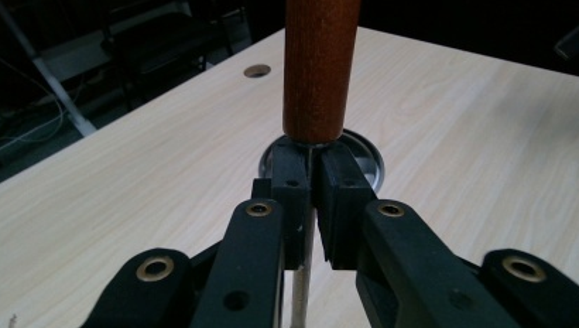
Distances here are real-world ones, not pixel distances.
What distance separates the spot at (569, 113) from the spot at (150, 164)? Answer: About 0.552 m
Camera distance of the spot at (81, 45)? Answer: About 1.339 m
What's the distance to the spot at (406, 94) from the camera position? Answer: About 0.460 m
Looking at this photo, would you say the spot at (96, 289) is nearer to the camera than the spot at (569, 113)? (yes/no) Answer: Yes
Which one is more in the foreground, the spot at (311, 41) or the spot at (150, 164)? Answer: The spot at (311, 41)
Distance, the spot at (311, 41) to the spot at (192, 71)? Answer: About 1.805 m
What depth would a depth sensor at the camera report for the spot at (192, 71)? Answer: About 1.728 m
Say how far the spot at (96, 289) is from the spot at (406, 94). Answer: About 0.455 m
